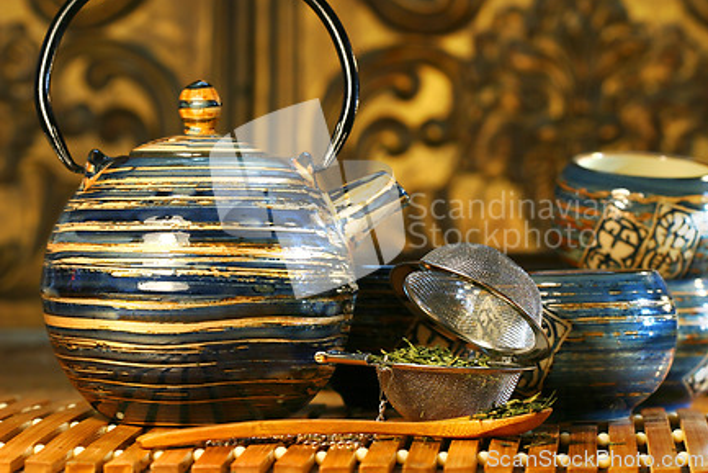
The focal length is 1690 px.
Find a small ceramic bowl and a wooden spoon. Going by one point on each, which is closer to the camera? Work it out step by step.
Small ceramic bowl: pixel (645, 213), depth ≈ 76.9 cm
Wooden spoon: pixel (345, 426), depth ≈ 67.6 cm
Depths: 67.6 < 76.9
Closer to the camera: wooden spoon
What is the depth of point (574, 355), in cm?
71.3
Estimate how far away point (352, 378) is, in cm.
75.5
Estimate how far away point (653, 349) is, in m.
0.720
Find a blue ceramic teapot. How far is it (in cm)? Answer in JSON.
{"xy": [203, 252], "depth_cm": 67.1}
